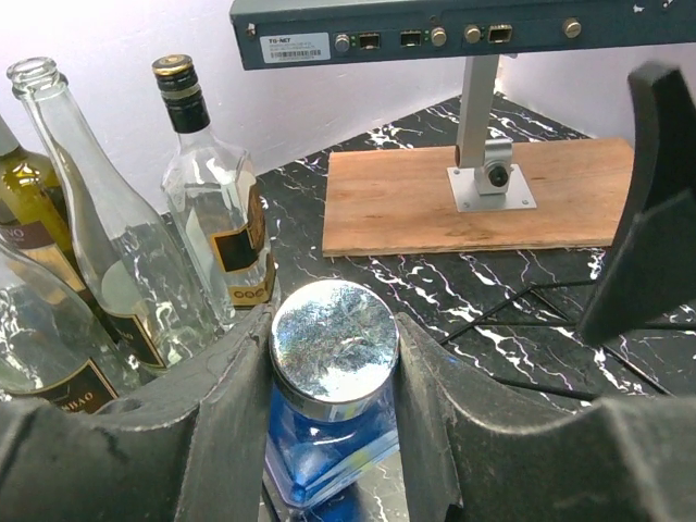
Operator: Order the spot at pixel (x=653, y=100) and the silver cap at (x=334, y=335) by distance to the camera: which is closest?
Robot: The silver cap at (x=334, y=335).
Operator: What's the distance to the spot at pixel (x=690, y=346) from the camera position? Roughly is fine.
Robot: Approximately 454 mm.
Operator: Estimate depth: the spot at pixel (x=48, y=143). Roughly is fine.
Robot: Approximately 312 mm.
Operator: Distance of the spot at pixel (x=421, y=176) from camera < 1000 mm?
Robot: Yes.
